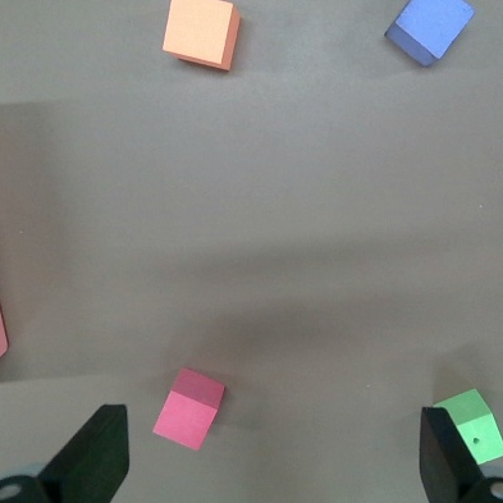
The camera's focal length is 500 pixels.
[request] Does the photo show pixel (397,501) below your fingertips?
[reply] yes
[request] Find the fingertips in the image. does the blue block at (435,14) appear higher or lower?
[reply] higher
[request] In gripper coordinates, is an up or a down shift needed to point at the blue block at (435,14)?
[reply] up
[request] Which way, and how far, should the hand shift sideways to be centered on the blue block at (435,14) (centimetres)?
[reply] right by 14cm
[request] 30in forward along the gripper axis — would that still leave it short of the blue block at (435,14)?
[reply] no
